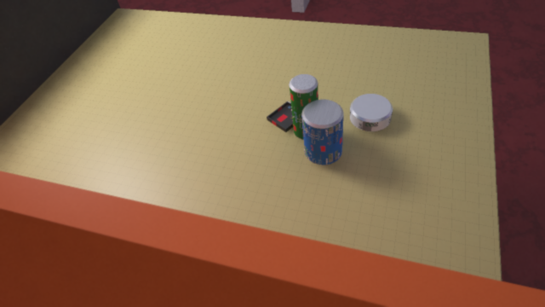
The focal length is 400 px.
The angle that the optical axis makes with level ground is 49°.
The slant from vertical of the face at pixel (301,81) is 90°.
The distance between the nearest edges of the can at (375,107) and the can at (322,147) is 0.055 metres.
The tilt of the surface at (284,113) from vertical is 89°.
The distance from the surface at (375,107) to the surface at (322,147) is 0.165 metres.
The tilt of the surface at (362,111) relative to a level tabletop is 0°.
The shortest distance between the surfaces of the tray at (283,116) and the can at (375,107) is 0.091 metres.
